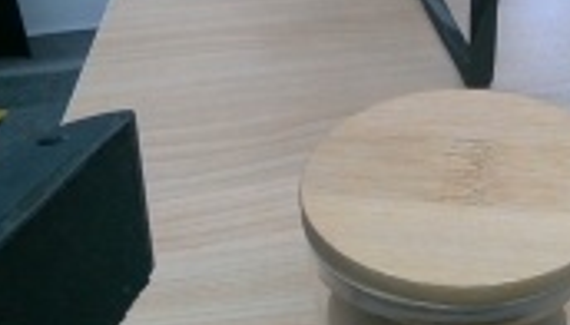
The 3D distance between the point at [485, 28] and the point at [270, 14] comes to 0.168m.
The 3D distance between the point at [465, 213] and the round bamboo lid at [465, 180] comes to 0.011m.
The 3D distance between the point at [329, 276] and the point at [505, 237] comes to 0.036m.
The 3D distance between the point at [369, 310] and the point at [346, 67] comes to 0.266m.
